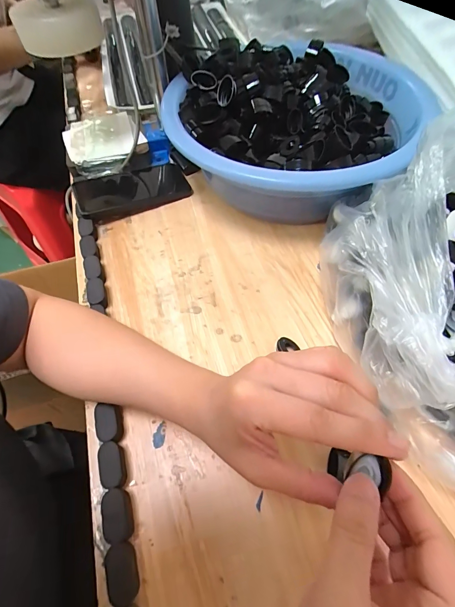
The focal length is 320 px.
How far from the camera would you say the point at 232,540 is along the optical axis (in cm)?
25.5

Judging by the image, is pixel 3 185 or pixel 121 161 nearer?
pixel 121 161

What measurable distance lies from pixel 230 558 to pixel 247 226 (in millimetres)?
371

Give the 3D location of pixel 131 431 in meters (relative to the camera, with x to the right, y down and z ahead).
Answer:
(-0.091, 0.121, 0.300)

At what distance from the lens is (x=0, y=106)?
70.1cm

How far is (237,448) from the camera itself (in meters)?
0.185

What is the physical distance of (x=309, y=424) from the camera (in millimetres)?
160

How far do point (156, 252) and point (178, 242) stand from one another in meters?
0.033

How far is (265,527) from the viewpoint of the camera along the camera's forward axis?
25.7cm

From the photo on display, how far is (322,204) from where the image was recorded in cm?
39.7

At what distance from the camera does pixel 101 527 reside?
25.8 cm

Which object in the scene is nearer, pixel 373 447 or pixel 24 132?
pixel 373 447

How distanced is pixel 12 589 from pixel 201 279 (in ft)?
1.076

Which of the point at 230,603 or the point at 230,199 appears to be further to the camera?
the point at 230,199

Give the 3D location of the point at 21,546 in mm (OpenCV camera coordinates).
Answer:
(-177, 208, 273)

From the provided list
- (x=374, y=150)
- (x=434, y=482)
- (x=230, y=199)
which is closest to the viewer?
(x=434, y=482)

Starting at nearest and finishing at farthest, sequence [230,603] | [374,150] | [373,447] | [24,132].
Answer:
1. [373,447]
2. [230,603]
3. [374,150]
4. [24,132]

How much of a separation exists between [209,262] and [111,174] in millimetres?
229

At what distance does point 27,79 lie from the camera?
0.754 meters

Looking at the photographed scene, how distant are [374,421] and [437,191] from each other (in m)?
0.221

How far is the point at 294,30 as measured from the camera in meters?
0.636

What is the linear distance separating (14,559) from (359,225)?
1.336ft

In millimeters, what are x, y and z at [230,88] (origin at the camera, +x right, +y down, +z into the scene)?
(4, -293, 432)
